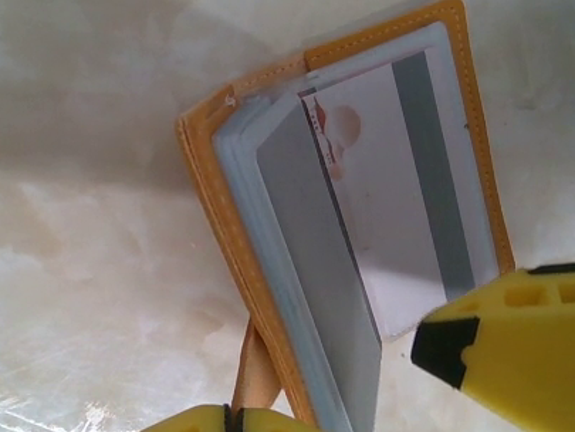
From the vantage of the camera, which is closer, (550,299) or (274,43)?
(550,299)

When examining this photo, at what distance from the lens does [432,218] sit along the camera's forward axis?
188 millimetres

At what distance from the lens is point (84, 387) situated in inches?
6.21

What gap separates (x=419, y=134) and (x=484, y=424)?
13.0 centimetres

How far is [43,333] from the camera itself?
150 millimetres

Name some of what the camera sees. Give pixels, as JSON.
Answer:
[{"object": "open orange card holder", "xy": [347, 228]}]

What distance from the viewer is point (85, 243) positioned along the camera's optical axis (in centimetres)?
15.2

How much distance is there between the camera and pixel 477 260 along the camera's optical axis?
7.88 inches

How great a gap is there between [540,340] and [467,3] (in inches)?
4.63

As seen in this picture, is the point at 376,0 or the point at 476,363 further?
the point at 376,0

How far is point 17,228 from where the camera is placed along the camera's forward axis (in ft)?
0.47

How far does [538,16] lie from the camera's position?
0.708 ft

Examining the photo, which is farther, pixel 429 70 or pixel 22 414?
pixel 429 70

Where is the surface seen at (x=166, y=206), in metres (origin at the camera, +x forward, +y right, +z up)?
(0.162, -0.035, 0.003)

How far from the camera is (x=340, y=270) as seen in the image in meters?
0.15

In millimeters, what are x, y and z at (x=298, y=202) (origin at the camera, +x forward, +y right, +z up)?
(126, 2, 3)

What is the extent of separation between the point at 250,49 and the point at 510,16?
10.2cm

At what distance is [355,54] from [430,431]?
0.481 ft
